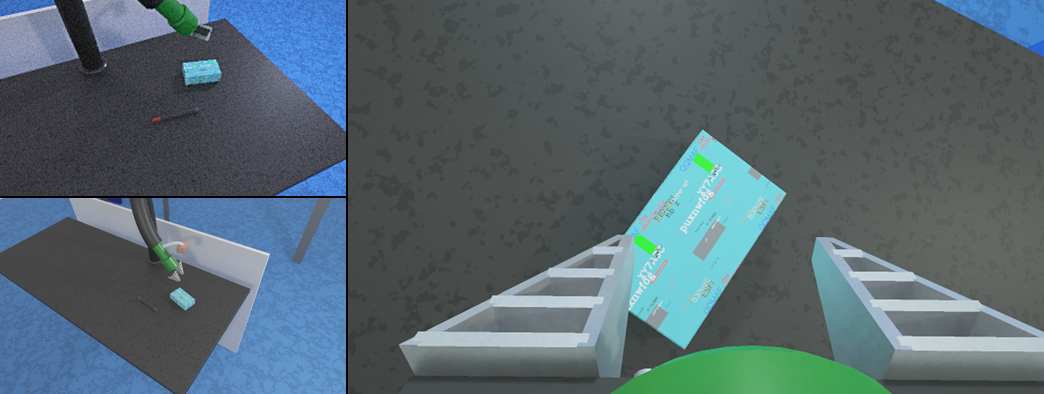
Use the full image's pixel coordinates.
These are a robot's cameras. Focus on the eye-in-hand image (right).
### Is point (617, 13) less than 0.2 metres away from where the picture was taken? Return a boolean.
false

### What's the depth to point (754, 39)? A rough figure will do.
0.30 metres

### Estimate the true distance between point (638, 75) and the box at pixel (696, 236). A rough figure will do.
0.12 metres

### Check: the box at pixel (696, 236) nearer than 0.6 metres to camera? Return a boolean.
true

### Measure how far point (1005, 45) and point (754, 39) are from each other. A rough figure will do.
0.21 metres

### How long would a straight line from point (545, 237) to point (617, 13) be? A rough figure will do.
0.15 metres

